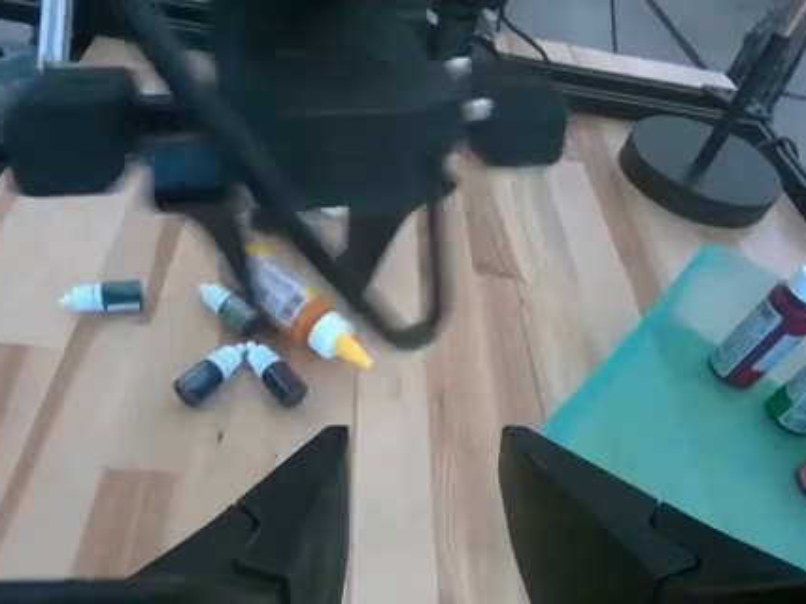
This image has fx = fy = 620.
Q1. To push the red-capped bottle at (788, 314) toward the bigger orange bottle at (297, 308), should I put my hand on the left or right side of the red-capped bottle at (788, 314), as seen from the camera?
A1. right

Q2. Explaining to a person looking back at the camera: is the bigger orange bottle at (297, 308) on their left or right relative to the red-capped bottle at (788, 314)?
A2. right

